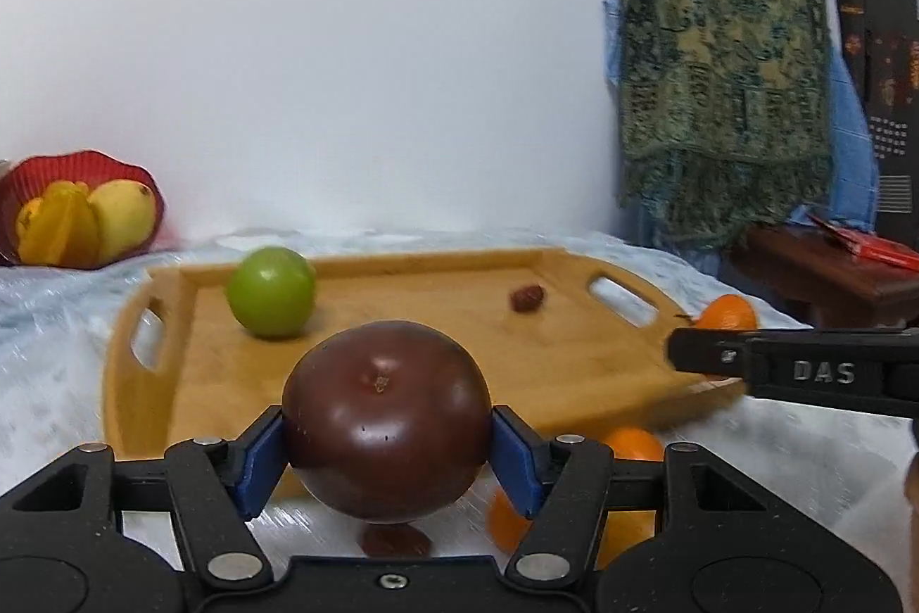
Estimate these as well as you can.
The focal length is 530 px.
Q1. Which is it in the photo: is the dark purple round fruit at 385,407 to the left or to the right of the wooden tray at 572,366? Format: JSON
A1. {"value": "left"}

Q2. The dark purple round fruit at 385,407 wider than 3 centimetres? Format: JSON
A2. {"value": true}

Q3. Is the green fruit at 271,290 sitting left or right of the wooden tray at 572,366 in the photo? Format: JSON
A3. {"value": "left"}

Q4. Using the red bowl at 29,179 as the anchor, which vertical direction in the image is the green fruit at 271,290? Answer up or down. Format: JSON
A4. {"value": "down"}

